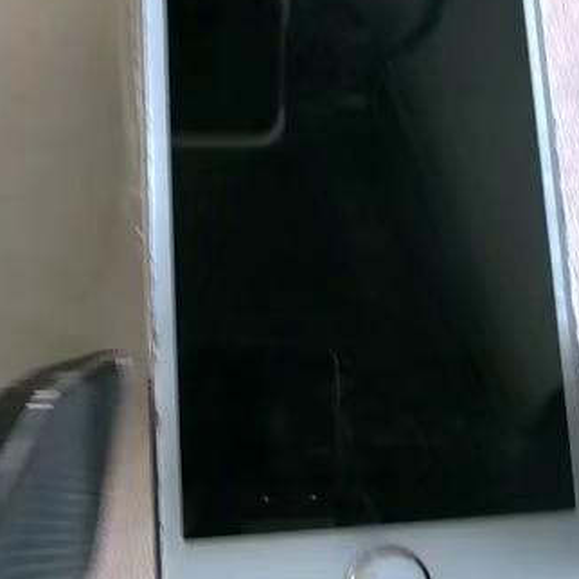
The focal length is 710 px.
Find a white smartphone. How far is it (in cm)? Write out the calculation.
Position in the image: (376, 481)
Endpoints: (150, 280), (565, 262)
Apparent size = sqrt((565 - 150)^2 + (280 - 262)^2) = 415 px
Physical size: about 5.5 cm
Distance = focal length * physical size / apparent size = 710 * 5.5 / 415 = 9.4 cm
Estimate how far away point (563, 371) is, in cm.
9.3
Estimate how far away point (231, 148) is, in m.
0.090
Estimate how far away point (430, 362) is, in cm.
9.1
